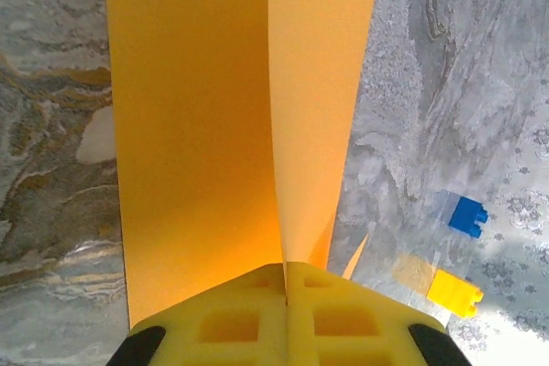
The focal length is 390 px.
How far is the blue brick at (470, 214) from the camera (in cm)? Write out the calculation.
True size ≈ 3.2 cm
Opposite edges: (463, 231), (477, 201)
Size in the image = √((477 - 463)² + (231 - 201)²) = 33 px
Depth = focal length × true size / size in the image = 390 × 3.2 / 33 = 37.8 cm
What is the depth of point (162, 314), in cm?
6.7
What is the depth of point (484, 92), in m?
0.321
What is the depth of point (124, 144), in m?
0.086
